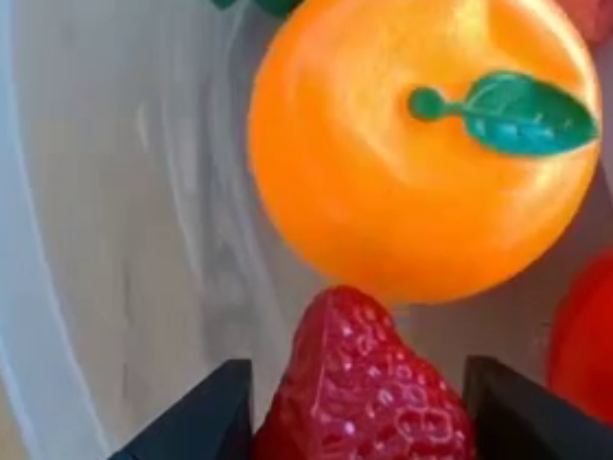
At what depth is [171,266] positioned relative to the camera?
6.27 inches

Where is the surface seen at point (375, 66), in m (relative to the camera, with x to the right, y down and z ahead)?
(0.010, -0.023, 0.103)

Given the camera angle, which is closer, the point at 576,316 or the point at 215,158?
the point at 576,316

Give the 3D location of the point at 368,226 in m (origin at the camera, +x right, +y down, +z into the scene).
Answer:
(0.009, 0.000, 0.105)

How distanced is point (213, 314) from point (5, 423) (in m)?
0.057

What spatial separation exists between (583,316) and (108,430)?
0.353 ft

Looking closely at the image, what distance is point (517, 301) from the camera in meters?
0.144

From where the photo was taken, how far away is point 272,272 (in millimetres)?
157

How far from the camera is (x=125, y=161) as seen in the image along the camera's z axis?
0.525 feet

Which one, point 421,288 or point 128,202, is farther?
point 128,202

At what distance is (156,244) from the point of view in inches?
6.28

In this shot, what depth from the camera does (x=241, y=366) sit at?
0.101 meters

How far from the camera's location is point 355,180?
10.3 centimetres

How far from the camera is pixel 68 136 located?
161 mm

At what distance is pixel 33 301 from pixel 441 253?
101mm

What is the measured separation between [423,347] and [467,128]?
60 mm

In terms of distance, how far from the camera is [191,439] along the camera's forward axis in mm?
76

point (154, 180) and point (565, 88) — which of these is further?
point (154, 180)

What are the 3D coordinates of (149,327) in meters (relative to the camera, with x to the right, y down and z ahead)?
(-0.036, 0.022, 0.160)

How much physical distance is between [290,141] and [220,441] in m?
0.048
